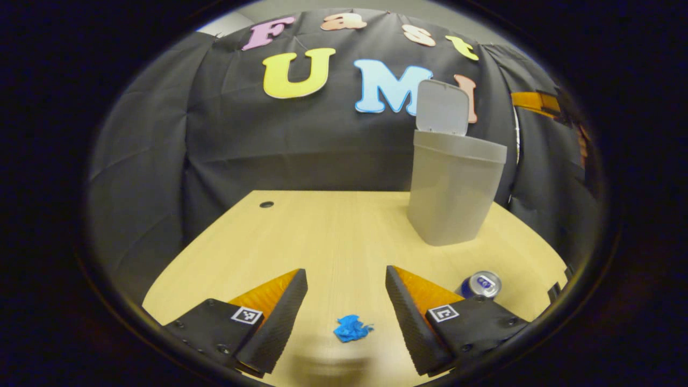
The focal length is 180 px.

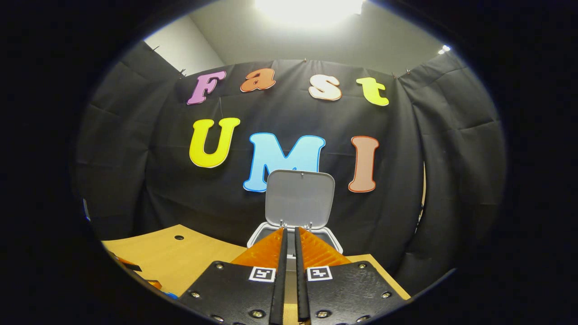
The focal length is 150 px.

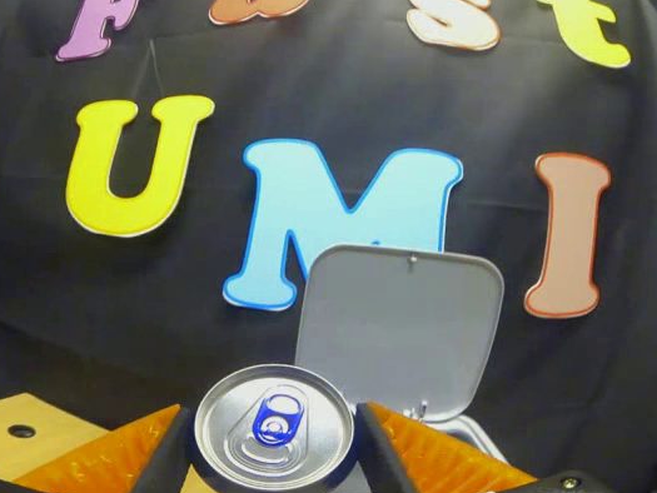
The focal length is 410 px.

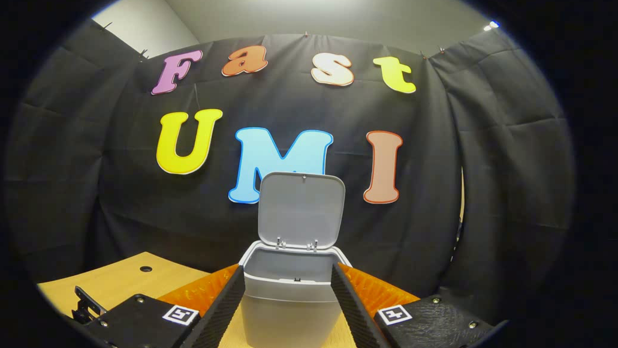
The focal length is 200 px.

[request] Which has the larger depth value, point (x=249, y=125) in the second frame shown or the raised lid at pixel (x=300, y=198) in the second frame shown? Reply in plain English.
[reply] Point (x=249, y=125) in the second frame shown sits farther back.
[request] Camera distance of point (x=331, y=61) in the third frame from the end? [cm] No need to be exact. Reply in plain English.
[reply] Point (x=331, y=61) in the third frame from the end sits about 71 centimeters away.
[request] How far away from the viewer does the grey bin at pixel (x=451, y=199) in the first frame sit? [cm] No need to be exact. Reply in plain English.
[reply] Approximately 32 centimeters.
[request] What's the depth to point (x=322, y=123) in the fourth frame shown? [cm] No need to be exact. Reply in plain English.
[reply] 67 centimeters or so.
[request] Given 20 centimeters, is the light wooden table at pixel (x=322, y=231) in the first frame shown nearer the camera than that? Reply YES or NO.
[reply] NO
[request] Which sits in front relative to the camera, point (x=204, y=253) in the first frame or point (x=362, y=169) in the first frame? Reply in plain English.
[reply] Looks like point (x=204, y=253) in the first frame.
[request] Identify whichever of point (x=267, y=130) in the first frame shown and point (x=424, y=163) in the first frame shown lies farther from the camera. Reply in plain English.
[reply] Farther: point (x=267, y=130) in the first frame shown
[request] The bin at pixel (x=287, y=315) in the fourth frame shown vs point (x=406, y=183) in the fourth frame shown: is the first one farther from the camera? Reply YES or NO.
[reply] NO
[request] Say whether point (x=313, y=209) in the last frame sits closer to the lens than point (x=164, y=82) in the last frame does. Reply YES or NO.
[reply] YES
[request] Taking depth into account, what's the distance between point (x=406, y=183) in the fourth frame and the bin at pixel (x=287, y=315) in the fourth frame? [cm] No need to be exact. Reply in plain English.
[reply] 66 centimeters
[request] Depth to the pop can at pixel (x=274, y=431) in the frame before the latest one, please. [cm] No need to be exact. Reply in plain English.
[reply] It's about 12 centimeters away.
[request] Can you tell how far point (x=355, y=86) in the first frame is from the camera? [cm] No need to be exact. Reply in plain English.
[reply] 59 centimeters or so.
